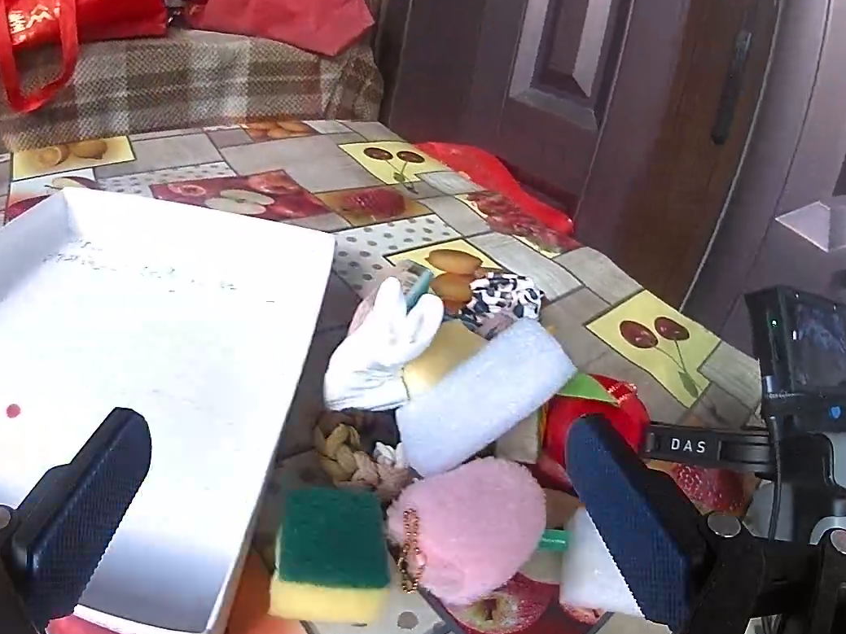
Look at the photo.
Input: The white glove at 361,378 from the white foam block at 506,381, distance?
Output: Approximately 79 mm.
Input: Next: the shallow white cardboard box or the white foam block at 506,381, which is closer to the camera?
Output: The white foam block sits closer.
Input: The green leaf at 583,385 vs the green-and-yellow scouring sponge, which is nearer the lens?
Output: That's the green-and-yellow scouring sponge.
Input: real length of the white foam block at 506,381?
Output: Probably 89 mm.
